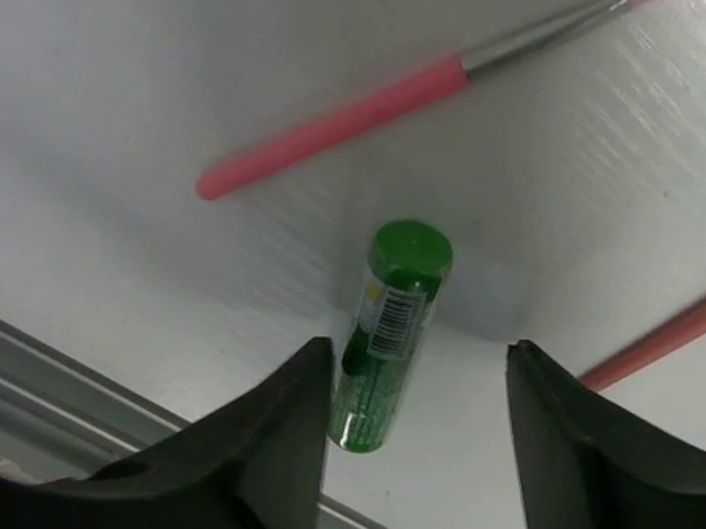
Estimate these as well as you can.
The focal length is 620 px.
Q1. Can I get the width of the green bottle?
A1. approx. 0.016 m

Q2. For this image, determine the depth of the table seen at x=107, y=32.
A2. approx. 0.118 m

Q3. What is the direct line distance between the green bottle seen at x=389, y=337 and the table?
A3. approx. 0.084 m

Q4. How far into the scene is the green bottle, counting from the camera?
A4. approx. 0.140 m

